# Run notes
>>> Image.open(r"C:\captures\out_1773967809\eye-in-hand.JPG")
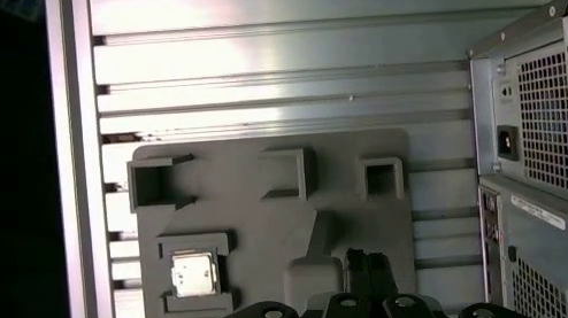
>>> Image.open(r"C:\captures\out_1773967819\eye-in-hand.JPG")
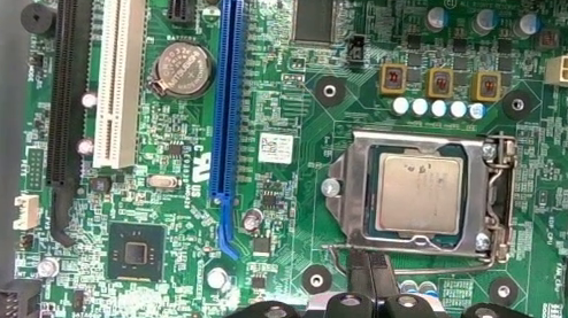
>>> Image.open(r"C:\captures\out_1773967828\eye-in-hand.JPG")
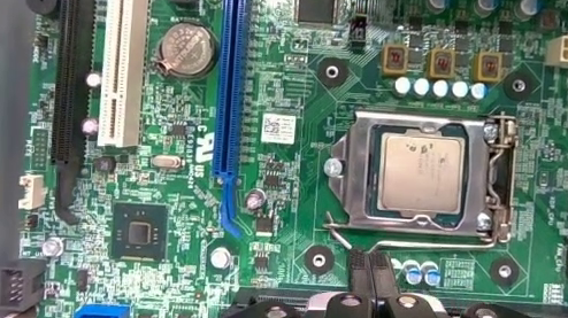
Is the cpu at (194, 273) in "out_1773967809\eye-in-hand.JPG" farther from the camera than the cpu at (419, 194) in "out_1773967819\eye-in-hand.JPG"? yes
